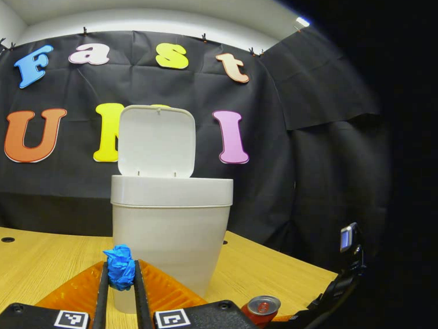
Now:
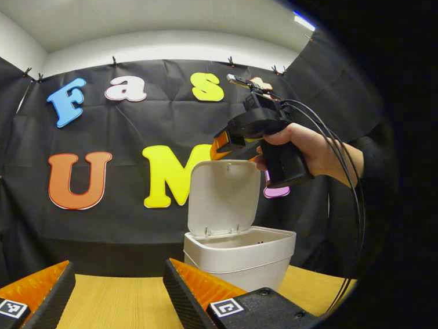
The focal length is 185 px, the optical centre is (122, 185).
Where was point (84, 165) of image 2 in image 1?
[39, 121]
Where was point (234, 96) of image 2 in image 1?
[199, 67]
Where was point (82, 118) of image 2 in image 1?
[43, 80]
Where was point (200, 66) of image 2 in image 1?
[169, 38]
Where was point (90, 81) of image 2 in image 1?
[57, 47]
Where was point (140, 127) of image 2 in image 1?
[96, 87]
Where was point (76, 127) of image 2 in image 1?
[37, 87]
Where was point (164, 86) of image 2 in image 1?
[128, 53]
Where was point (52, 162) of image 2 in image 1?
[10, 119]
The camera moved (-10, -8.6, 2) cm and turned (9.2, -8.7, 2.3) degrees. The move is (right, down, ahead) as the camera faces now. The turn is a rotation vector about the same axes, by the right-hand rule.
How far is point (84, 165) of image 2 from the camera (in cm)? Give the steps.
In image 1: (39, 121)
Lens distortion: too large to triangulate
Depth ≈ 81.5 cm
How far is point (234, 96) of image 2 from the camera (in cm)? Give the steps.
In image 1: (199, 67)
Lens distortion: too large to triangulate
Depth ≈ 77.9 cm
